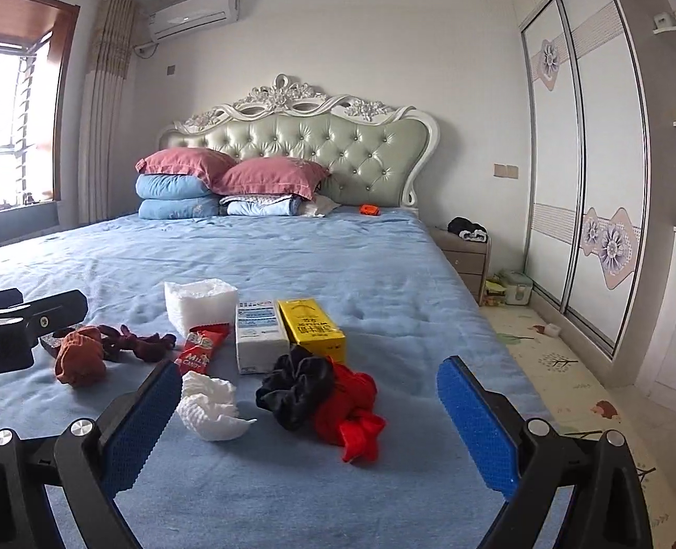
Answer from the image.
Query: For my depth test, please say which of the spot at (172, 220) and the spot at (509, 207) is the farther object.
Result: spot at (509, 207)
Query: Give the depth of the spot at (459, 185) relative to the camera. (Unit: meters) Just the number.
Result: 2.1
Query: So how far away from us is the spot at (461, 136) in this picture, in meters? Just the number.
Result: 2.0
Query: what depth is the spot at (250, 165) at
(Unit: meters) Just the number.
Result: 1.7
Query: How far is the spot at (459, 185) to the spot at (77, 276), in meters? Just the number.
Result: 2.2
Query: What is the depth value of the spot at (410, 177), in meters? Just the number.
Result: 2.0
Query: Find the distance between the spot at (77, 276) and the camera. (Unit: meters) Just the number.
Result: 0.6
